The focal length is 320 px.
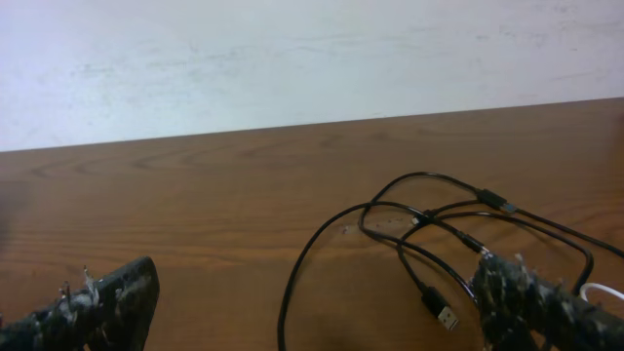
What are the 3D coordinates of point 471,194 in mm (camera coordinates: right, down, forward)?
(194, 24, 377)

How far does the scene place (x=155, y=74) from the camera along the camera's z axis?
555mm

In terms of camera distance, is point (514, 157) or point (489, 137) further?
point (489, 137)

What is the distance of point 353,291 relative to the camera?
283 mm

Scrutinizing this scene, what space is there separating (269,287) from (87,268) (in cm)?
21.0

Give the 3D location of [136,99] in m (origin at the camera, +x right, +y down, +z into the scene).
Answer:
(-0.319, -0.137, 0.582)

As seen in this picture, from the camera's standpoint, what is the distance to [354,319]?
0.260 meters

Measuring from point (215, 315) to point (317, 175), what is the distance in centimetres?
23.0

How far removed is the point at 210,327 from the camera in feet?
0.882

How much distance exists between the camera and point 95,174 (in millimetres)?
530

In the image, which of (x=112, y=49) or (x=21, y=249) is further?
(x=112, y=49)

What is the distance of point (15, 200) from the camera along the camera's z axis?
48.4 centimetres

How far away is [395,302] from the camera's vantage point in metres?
0.269

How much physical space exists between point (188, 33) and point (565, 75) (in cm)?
64.8

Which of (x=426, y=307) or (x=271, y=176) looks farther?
(x=271, y=176)

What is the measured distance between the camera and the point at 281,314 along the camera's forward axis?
0.269 meters

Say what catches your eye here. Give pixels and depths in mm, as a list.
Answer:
- plug [441,311]: 249 mm

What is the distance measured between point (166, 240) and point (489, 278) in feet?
1.176
